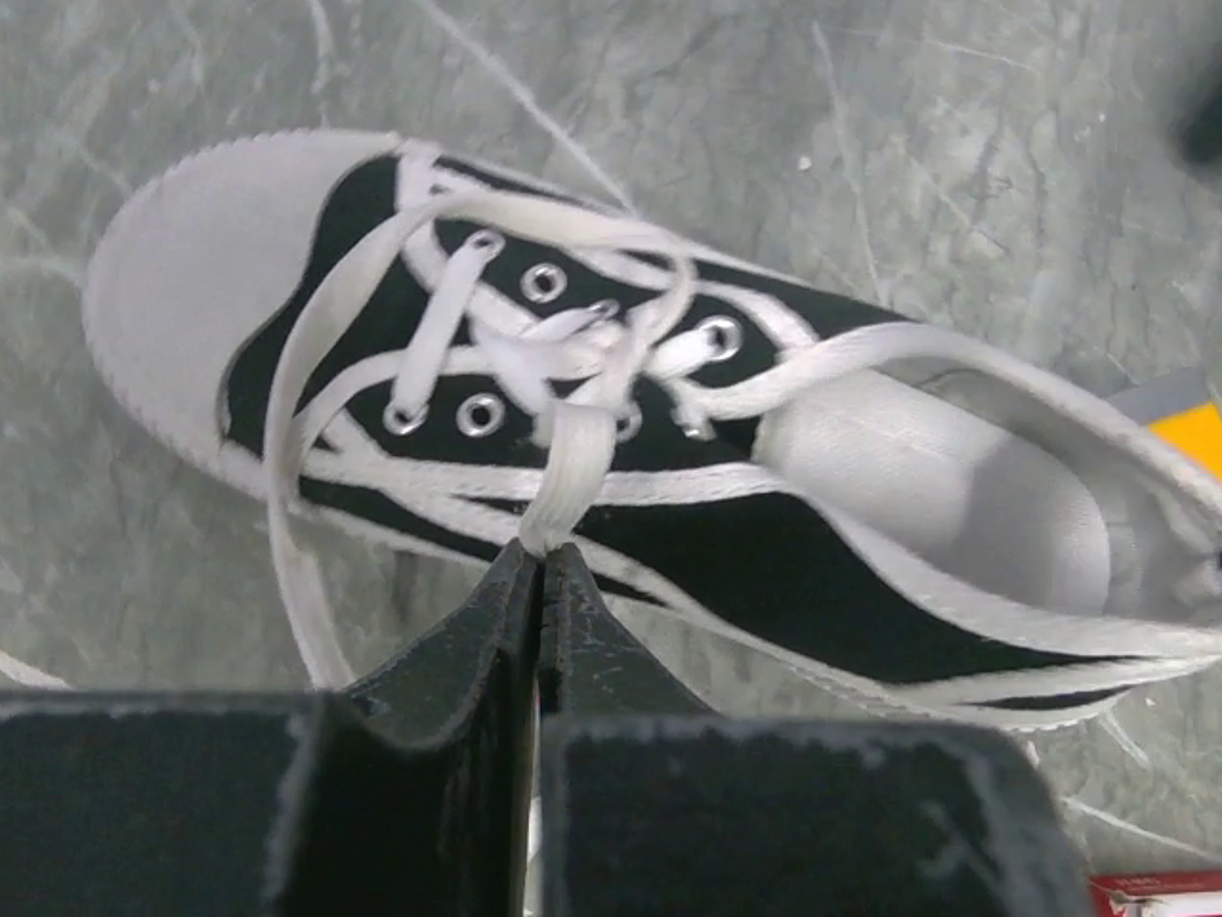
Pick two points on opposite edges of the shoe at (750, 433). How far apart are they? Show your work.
True size: about 20.3 cm
Edges: (114, 394), (1189, 461)
Apparent size = sqrt((1189 - 114)^2 + (461 - 394)^2) = 1077 px
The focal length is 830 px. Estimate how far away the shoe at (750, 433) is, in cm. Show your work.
Depth = focal length * true size / apparent size = 830 * 20.3 / 1077 = 15.6 cm
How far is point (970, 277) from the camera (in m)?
0.233
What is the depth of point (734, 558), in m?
0.148
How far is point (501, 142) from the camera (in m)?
0.229
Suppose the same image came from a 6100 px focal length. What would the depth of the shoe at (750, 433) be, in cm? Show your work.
Depth = focal length * true size / apparent size = 6100 * 20.3 / 1077 = 115.0 cm
